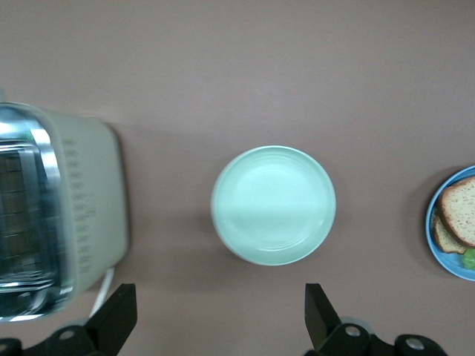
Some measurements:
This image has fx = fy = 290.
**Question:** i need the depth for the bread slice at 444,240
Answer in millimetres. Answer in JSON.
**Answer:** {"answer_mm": 475}

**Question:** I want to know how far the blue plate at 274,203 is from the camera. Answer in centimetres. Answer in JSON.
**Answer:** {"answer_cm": 48.6}

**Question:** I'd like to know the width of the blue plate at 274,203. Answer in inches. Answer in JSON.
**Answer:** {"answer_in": 7.9}

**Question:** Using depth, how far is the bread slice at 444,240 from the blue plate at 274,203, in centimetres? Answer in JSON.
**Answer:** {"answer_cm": 28.8}

